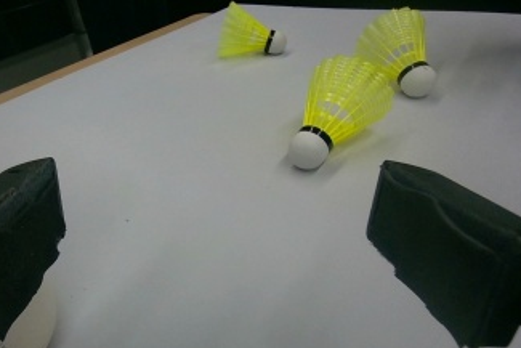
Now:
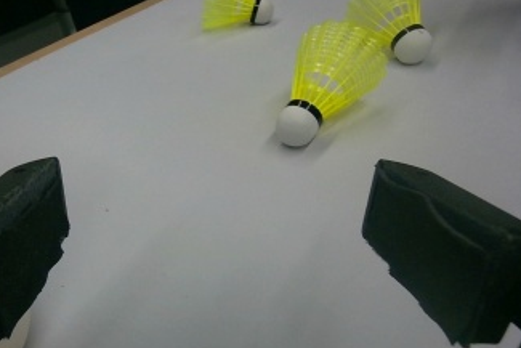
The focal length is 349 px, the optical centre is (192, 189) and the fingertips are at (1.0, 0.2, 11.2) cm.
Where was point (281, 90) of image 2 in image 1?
[293, 117]
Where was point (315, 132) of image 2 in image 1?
[325, 156]
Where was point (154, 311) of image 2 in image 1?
[168, 316]
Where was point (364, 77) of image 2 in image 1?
[372, 108]
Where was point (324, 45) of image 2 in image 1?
[335, 77]
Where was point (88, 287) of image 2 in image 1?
[109, 291]
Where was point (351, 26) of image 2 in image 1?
[361, 61]
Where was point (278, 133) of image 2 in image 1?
[290, 157]
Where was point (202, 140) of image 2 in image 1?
[217, 160]
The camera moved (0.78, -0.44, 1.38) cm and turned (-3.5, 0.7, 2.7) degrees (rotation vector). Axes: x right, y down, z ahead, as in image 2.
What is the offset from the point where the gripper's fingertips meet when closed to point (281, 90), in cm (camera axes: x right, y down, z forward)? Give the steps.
Same point in image 1: (293, 117)
Lens distortion: small
Corrected for the turn = (293, 117) rotated by (3.5, -0.7, -2.7) degrees = (286, 90)
Shift in x = 286 - 281 = 5 px, too small to triangulate
Estimated depth ≈ 29.8 cm
Right of the camera = (x - centre x) × depth / focal length = (281 - 192) × 29.8 / 349 = 7.6 cm
Down from the camera = (y - centre y) × depth / focal length = (90 - 189) × 29.8 / 349 = -8.5 cm
From the fingertips = (right, down, depth) - fingertips = (7.6, -8.5, 29.8) - (1.0, 0.2, 11.2) = (6.6, -8.7, 18.6) cm
Would closing now pinch that exact spot? no
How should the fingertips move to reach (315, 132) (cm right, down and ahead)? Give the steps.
Same point in image 1: (325, 156)
Lens distortion: small
Corrected for the turn = (325, 156) rotated by (3.5, -0.7, -2.7) degrees = (319, 128)
Shift in x = 319 - 315 = 4 px, too small to triangulate
Estimated depth ≈ 22.6 cm
Right of the camera = (x - centre x) × depth / focal length = (315 - 192) × 22.6 / 349 = 8.0 cm
Down from the camera = (y - centre y) × depth / focal length = (132 - 189) × 22.6 / 349 = -3.7 cm
From the fingertips = (right, down, depth) - fingertips = (8.0, -3.7, 22.6) - (1.0, 0.2, 11.2) = (7.0, -3.9, 11.4) cm
Would closing now pinch that exact spot? no
